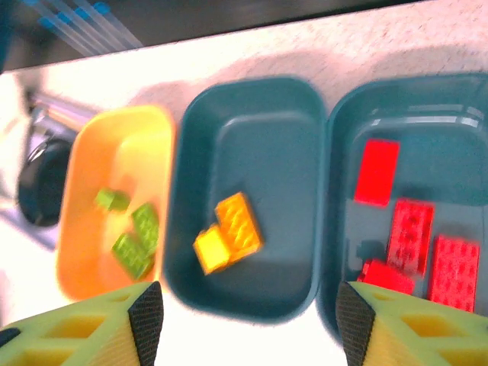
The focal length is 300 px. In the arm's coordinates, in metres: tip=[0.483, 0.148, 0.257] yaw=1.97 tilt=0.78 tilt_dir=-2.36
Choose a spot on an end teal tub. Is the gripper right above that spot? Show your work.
End teal tub: pixel (457, 152)
Going straight down, the gripper lands at: (320, 275)
Gap right in the picture: about 0.132 m
Gap up in the picture: about 0.112 m
Picture right, in the arm's axes = (cos(yaw), sin(yaw)) = (cos(1.97), sin(1.97)) = (-0.389, 0.921)
Picture up, in the arm's axes = (-sin(yaw), cos(yaw)) = (-0.921, -0.389)
Move = gap right * picture right + gap up * picture up = 0.132 * (-0.389, 0.921) + 0.112 * (-0.921, -0.389) = (-0.155, 0.078) m
Goal = tip + move = (0.483, 0.148) + (-0.155, 0.078) = (0.328, 0.226) m
Length of the move = sqrt((-0.155)^2 + 0.078^2) = 0.174 m
Lined up (within 0.02 m)? 0.174 >= 0.02, so no
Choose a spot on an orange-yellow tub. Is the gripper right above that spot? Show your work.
Orange-yellow tub: pixel (113, 152)
Going straight down, the gripper lands at: (320, 275)
Gap right in the picture: about -0.296 m
Gap up in the picture: about 0.171 m
Picture right, in the arm's axes = (cos(yaw), sin(yaw)) = (cos(1.97), sin(1.97)) = (-0.389, 0.921)
Picture up, in the arm's axes = (-sin(yaw), cos(yaw)) = (-0.921, -0.389)
Move = gap right * picture right + gap up * picture up = -0.296 * (-0.389, 0.921) + 0.171 * (-0.921, -0.389) = (-0.042, -0.339) m
Goal = tip + move = (0.483, 0.148) + (-0.042, -0.339) = (0.441, -0.191) m
Length of the move = sqrt((-0.042)^2 + (-0.339)^2) = 0.342 m
Lined up (within 0.02 m)? 0.342 >= 0.02, so no
